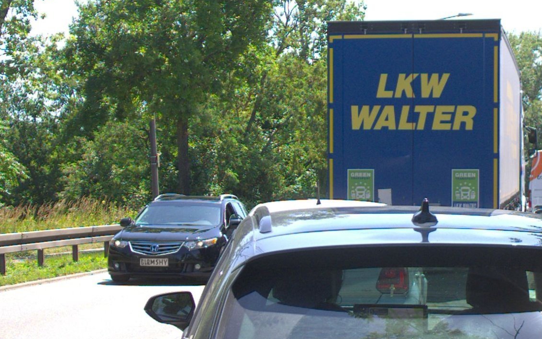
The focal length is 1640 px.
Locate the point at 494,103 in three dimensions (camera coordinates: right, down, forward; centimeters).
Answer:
(327, -95, 2393)

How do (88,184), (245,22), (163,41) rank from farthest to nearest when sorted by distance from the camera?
(88,184) → (245,22) → (163,41)

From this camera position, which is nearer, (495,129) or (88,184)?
(495,129)

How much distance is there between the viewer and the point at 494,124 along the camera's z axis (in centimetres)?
2393

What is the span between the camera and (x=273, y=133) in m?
58.1

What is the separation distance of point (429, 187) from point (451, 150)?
0.63 meters

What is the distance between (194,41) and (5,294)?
647 inches

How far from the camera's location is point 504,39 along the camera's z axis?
23785 mm

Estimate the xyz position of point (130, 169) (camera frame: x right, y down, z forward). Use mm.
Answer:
(-4783, -10, 55905)

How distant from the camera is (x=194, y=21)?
3815cm

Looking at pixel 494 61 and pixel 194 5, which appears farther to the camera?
pixel 194 5

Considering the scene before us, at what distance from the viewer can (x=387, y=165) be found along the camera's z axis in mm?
24249

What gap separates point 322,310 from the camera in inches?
169

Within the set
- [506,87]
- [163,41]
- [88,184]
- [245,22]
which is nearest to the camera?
[506,87]

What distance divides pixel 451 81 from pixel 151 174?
2969 cm

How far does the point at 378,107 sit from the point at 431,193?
1.48 metres

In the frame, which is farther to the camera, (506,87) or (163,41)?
(163,41)

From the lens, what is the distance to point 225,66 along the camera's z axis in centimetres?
4079

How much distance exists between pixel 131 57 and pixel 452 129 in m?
16.9

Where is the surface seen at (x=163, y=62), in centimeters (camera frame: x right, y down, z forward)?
(-250, -246, 3805)

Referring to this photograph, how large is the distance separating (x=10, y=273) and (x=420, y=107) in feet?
22.4

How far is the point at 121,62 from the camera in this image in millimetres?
39413

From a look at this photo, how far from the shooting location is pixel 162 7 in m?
38.4
